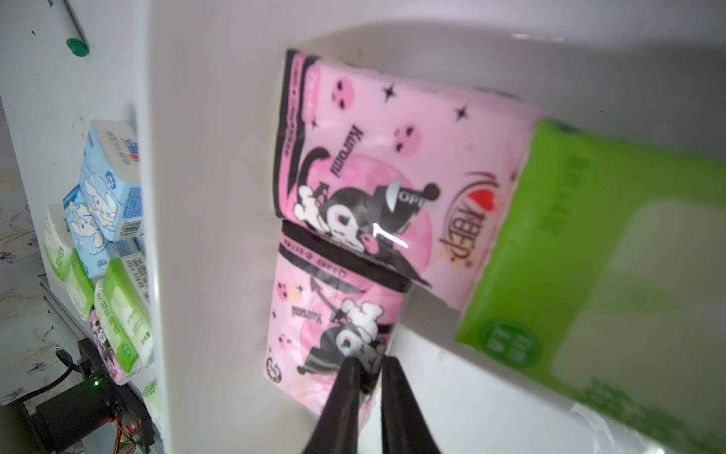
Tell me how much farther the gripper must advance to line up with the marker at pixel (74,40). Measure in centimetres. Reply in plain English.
The axial distance from the jaws to the marker at pixel (74,40) is 16.6 centimetres.
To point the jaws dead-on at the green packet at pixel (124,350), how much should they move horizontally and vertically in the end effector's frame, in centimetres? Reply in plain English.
The alignment correction needed for the green packet at pixel (124,350) in the gripper's own frame is 21.7 centimetres to the left and 10.9 centimetres down.
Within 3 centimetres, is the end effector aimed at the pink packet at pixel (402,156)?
No
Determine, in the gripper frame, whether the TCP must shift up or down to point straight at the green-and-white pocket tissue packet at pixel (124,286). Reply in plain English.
To aim directly at the green-and-white pocket tissue packet at pixel (124,286), the end effector must shift, in its own frame, down.
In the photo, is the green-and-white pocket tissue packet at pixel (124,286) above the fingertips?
Yes.
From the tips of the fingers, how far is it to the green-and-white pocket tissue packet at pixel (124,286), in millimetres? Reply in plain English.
The gap between the jaw tips and the green-and-white pocket tissue packet at pixel (124,286) is about 213 millimetres.
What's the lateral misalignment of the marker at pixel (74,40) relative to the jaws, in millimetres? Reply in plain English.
The lateral move that lines the hand up with the marker at pixel (74,40) is 221 millimetres to the left.
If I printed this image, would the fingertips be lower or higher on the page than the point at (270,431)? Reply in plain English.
In the image, the fingertips appear higher than the point at (270,431).
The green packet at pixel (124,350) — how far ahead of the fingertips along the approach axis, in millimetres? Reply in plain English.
Only counting the approach direction, the green packet at pixel (124,350) is forward of the fingertip plane by 94 millimetres.
